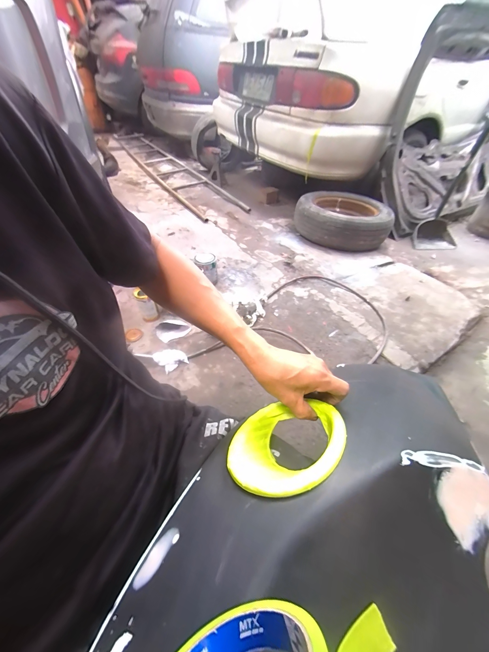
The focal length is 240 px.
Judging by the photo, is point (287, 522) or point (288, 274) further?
point (288, 274)

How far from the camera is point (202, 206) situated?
193.1 centimetres

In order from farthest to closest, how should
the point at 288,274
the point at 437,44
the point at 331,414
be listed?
the point at 437,44 → the point at 288,274 → the point at 331,414

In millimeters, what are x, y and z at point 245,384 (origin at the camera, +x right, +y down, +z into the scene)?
(3, 198, 818)

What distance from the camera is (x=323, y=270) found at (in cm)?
124.5

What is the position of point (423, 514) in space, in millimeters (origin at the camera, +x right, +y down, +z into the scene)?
(182, 191, 246)

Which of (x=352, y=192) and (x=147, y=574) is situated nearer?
(x=147, y=574)

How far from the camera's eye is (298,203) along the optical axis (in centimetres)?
154.9

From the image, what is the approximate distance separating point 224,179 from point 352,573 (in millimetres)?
2641

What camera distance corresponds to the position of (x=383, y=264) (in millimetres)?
1337

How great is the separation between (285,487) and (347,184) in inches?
73.77

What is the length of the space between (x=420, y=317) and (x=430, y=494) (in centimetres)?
96.7

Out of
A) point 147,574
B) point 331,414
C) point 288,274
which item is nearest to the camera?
point 147,574

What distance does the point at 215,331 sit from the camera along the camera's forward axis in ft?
1.175

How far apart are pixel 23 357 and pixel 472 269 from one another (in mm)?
1886

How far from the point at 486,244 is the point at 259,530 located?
220.8cm

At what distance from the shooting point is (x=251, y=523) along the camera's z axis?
22.2 cm

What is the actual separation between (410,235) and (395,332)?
1.036 m

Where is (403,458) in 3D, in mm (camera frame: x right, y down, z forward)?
(170, 141, 258)

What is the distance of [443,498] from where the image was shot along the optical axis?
0.258m

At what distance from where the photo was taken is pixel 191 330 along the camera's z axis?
94.5cm

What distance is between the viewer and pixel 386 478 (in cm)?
24.7

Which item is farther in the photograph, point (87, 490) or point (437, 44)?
point (437, 44)
